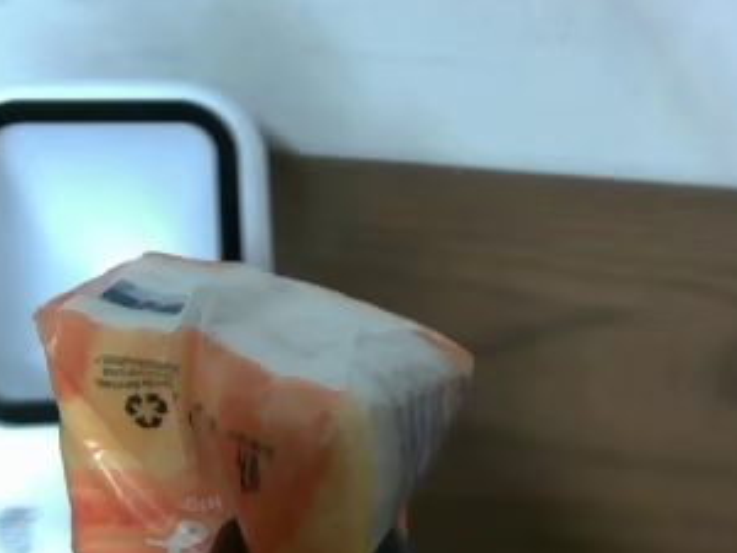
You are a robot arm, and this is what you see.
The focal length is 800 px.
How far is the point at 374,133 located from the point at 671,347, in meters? 0.140 m
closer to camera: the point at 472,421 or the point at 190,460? the point at 190,460
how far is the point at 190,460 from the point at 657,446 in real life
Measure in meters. 0.235 m
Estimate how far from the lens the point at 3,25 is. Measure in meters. 0.260 m
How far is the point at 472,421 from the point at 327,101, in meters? 0.128 m
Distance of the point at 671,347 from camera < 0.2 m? no
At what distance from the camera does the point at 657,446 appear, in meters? 0.290 m
